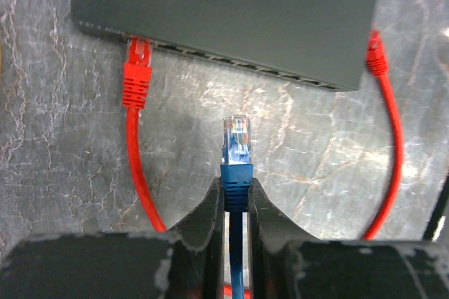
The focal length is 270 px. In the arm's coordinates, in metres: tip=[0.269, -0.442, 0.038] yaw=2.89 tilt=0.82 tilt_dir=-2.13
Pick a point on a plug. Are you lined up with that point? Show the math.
Plug: at (236, 142)
Going straight down, the gripper lands at: (225, 174)
Offset right in the picture ≈ -0.008 m, ignoring height (the point only appears right of the landing spot because of the viewpoint)
Offset up in the picture ≈ 0.025 m
Picture right, in the arm's axes = (cos(yaw), sin(yaw)) = (cos(2.89), sin(2.89)) = (-0.969, 0.249)
Picture up, in the arm's axes = (-sin(yaw), cos(yaw)) = (-0.249, -0.969)
Move = offset right × picture right + offset up × picture up = -0.008 × (-0.969, 0.249) + 0.025 × (-0.249, -0.969) = (0.002, -0.026) m
Goal = tip + move = (0.269, -0.442) + (0.002, -0.026) = (0.271, -0.468) m
Length of the move = √(0.002² + (-0.026)²) = 0.026 m
Lined up (within 0.02 m)? 0.026 ≥ 0.02, so no
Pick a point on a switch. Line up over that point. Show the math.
Switch: at (222, 32)
Going straight down, the gripper lands at: (225, 174)
Offset right in the picture ≈ -0.009 m
Offset up in the picture ≈ 0.079 m
Picture right, in the arm's axes = (cos(yaw), sin(yaw)) = (cos(2.89), sin(2.89)) = (-0.969, 0.249)
Picture up, in the arm's axes = (-sin(yaw), cos(yaw)) = (-0.249, -0.969)
Move = offset right × picture right + offset up × picture up = -0.009 × (-0.969, 0.249) + 0.079 × (-0.249, -0.969) = (-0.011, -0.079) m
Goal = tip + move = (0.269, -0.442) + (-0.011, -0.079) = (0.258, -0.521) m
Length of the move = √((-0.011)² + (-0.079)²) = 0.080 m
Lined up to begin with (within 0.02 m)? 0.080 ≥ 0.02, so no
